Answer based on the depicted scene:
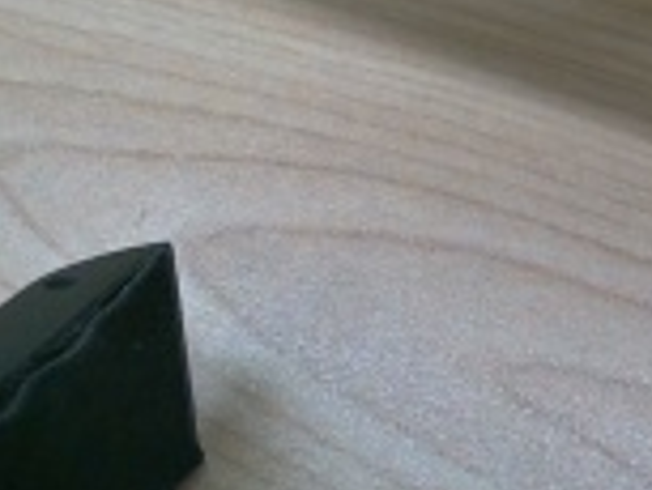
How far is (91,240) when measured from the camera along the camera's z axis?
116 mm

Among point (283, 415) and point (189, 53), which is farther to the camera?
point (189, 53)

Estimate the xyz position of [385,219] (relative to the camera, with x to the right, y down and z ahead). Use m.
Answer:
(0.007, -0.003, 0.109)

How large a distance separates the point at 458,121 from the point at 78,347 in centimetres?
5.5

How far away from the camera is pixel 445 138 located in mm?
112

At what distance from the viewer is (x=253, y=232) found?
0.112m

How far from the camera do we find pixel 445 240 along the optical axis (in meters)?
0.107

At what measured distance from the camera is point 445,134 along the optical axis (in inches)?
4.44

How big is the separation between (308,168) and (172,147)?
1.7 cm

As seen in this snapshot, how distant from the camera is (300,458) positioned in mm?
100

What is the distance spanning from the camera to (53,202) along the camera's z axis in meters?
0.120

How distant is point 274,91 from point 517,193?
0.034 meters

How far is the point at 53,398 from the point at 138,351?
0.011 metres

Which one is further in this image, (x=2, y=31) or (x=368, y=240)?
(x=2, y=31)

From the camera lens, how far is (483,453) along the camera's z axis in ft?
0.313

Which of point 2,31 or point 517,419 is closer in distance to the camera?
point 517,419

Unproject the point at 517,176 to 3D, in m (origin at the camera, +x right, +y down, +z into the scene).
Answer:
(0.023, -0.008, 0.108)

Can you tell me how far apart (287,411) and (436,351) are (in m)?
0.017

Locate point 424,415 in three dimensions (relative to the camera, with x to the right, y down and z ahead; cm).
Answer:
(1.1, 1.8, 9.9)

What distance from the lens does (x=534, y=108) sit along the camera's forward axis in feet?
0.366

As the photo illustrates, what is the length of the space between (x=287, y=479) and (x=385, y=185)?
3.5 centimetres
